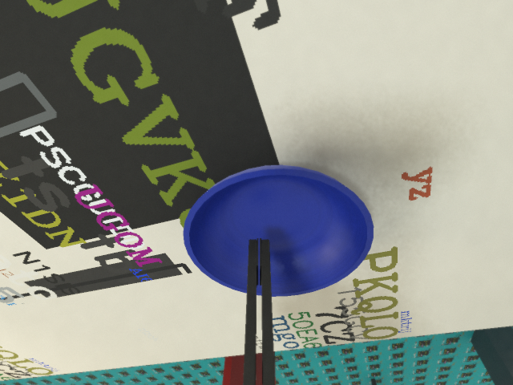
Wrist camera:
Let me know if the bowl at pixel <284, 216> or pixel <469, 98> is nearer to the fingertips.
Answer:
Closer one's the bowl at pixel <284, 216>.
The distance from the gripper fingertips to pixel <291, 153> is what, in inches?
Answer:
approx 2.0 in
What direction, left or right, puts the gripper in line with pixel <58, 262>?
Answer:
left
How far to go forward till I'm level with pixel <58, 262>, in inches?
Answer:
1.2 in more.
